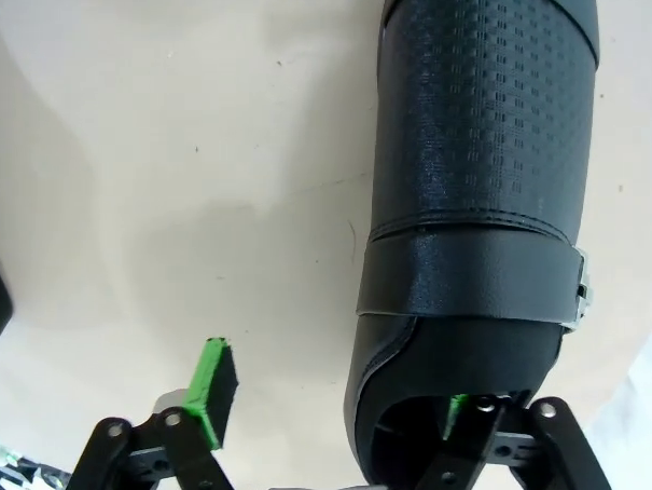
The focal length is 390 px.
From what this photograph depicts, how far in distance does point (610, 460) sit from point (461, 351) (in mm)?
1590

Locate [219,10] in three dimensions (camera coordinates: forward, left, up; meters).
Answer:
(0.131, 0.042, 0.093)

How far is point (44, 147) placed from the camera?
160 millimetres

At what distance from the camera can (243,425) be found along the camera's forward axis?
263 millimetres

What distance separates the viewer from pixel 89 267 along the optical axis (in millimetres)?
196

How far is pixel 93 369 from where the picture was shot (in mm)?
244

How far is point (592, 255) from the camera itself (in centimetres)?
18.0

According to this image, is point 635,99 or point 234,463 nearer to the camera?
point 635,99

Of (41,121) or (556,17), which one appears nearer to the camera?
(556,17)

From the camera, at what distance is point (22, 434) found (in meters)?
0.333

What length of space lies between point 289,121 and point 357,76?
3.3 cm

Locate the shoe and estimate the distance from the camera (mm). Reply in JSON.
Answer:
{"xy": [477, 151], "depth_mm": 93}

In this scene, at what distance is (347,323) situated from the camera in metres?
0.207

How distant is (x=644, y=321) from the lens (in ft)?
0.664

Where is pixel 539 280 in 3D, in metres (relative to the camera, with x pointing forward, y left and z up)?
(0.087, -0.053, -0.008)

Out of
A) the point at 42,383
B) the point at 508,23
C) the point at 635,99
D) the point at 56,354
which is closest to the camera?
the point at 508,23

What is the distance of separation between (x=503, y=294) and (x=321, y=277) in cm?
11.6

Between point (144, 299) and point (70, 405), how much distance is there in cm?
18.1
